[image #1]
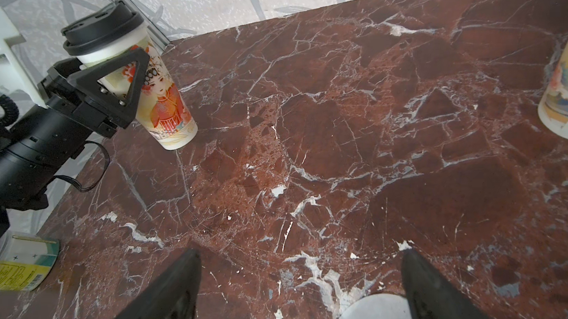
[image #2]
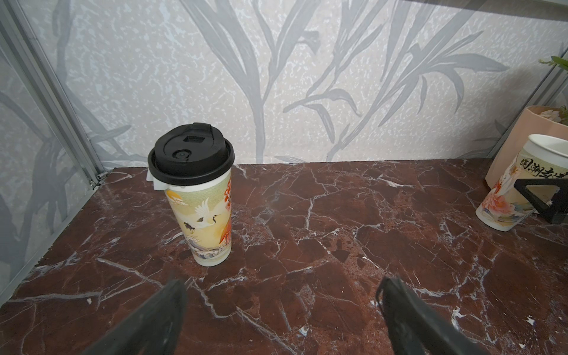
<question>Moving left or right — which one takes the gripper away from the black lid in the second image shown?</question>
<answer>right</answer>
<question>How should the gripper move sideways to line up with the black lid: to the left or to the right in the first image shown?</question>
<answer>left</answer>
